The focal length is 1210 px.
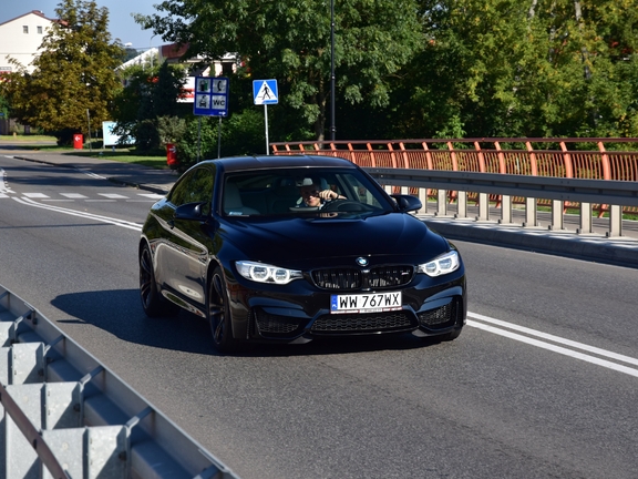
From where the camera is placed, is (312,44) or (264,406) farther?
(312,44)

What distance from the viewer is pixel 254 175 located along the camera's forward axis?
9653mm

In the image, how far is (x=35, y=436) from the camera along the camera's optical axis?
347 cm

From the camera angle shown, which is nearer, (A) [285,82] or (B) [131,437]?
(B) [131,437]

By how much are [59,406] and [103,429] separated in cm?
69

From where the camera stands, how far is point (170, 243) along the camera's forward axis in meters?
10.0

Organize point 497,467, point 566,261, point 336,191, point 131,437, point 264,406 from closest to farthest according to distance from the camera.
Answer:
point 131,437 → point 497,467 → point 264,406 → point 336,191 → point 566,261

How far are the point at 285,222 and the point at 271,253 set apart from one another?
2.19ft

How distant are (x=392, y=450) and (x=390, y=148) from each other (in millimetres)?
21358

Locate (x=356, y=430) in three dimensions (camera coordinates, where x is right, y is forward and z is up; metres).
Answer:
(0.19, 6.27, -0.99)

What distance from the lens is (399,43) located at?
45.3 metres

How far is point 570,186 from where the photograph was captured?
57.7 feet

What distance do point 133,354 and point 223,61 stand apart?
4334 cm

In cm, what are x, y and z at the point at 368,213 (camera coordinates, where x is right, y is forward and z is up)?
(38, 933, 20)

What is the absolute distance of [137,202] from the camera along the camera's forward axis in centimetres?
3084

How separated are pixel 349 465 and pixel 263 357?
3097mm

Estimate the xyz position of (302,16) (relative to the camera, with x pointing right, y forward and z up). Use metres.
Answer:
(-0.56, 42.22, 7.77)

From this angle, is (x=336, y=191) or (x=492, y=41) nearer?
(x=336, y=191)

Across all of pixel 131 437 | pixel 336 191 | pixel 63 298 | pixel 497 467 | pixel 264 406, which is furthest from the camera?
pixel 63 298

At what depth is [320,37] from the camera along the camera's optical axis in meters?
42.5

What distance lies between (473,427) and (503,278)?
7195 mm

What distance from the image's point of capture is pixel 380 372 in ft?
26.0

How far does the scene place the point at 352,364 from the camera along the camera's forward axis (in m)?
8.22
